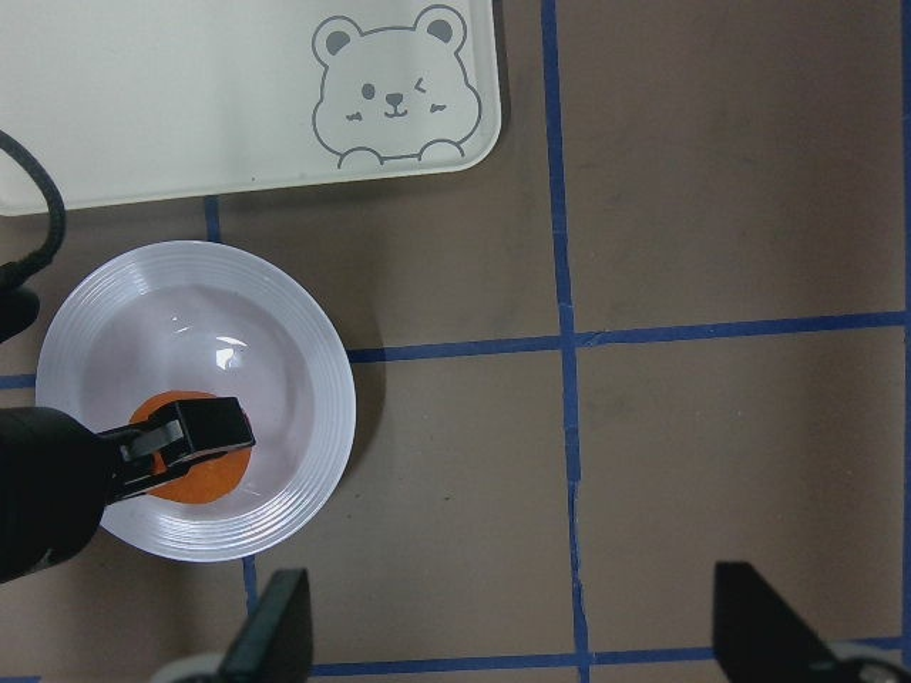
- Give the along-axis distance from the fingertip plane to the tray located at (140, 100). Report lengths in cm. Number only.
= 31.9
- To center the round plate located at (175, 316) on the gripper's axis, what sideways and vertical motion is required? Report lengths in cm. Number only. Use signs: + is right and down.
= -21.0, -4.1
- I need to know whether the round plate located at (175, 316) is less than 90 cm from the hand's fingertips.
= yes
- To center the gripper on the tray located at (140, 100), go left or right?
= left
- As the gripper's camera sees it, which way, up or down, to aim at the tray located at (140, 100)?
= up
